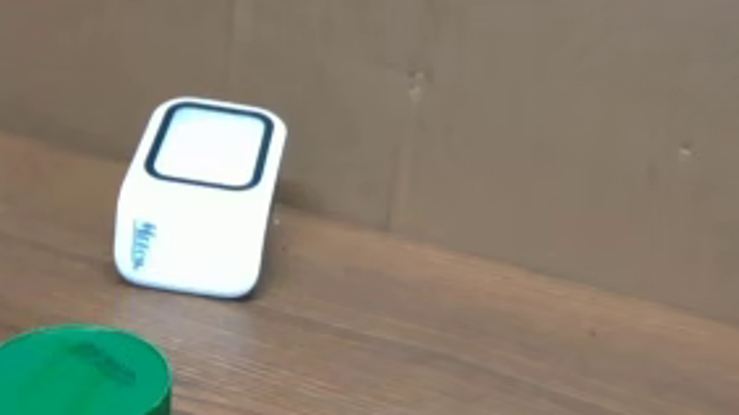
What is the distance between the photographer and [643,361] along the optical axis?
1.745 feet

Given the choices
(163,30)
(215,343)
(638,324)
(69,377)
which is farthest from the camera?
(163,30)

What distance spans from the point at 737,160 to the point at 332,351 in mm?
306

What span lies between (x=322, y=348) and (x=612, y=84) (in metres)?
0.271

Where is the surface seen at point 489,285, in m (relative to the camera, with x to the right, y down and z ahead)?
(0.086, 0.056, 0.600)

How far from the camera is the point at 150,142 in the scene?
0.541 metres

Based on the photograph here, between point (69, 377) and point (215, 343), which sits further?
point (215, 343)

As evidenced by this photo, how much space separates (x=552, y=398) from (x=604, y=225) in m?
0.180

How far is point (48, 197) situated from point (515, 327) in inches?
13.74

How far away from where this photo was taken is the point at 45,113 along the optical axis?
2.403 ft

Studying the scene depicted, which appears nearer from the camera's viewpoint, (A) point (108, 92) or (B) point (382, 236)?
(B) point (382, 236)

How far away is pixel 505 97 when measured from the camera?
60.7 cm

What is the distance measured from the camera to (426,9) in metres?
0.605

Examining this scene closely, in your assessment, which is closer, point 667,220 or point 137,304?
point 137,304

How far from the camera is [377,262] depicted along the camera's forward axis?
23.98 inches

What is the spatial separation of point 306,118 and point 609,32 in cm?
23.1

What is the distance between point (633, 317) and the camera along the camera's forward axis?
0.591 meters

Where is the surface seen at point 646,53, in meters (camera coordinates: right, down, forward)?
(0.185, -0.102, 0.569)

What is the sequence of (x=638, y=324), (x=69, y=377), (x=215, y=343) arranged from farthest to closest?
(x=638, y=324), (x=215, y=343), (x=69, y=377)

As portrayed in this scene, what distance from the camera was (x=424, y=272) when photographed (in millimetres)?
602

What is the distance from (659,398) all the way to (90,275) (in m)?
0.353

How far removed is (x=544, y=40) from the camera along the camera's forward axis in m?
0.587

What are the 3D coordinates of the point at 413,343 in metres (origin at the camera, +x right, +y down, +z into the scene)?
(0.027, 0.082, 0.509)
